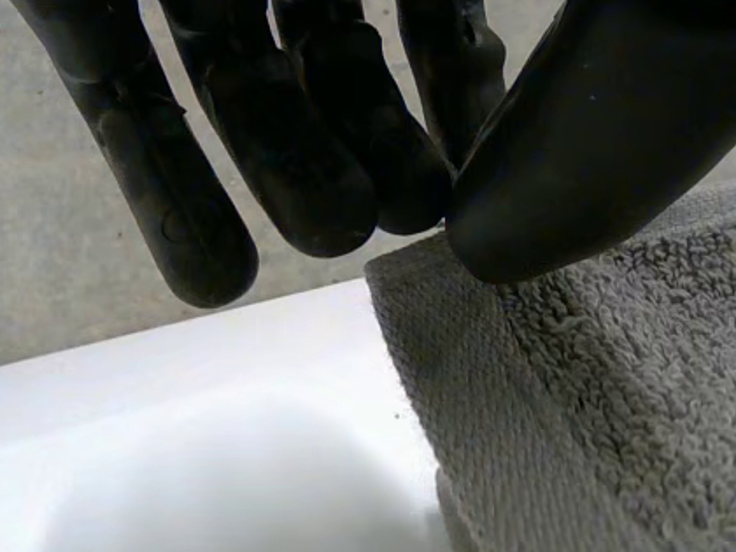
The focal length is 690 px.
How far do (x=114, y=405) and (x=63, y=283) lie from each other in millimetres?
171

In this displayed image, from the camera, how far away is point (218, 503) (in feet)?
0.70

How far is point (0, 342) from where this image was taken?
46.1cm

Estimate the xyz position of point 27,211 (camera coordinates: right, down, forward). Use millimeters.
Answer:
(-216, -41, 451)

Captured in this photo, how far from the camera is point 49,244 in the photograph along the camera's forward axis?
0.46 meters

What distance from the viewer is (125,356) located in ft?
1.36

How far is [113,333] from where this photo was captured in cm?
47.7

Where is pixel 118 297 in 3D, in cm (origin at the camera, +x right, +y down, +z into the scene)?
(-16.8, 1.4, 47.4)

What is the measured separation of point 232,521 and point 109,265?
1.010 ft

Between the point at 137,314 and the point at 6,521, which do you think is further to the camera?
the point at 137,314

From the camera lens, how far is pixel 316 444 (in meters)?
0.24

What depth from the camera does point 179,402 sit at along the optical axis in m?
0.31

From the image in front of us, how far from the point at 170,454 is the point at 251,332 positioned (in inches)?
6.29

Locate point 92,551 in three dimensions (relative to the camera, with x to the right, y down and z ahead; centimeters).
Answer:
(-8.0, 8.0, 20.1)

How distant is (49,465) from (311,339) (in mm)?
145

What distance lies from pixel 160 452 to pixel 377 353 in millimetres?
111

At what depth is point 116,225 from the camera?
46.5cm

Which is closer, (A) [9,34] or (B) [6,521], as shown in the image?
(B) [6,521]

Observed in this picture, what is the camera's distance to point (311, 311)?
0.44 meters

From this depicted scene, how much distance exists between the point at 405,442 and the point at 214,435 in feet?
0.26
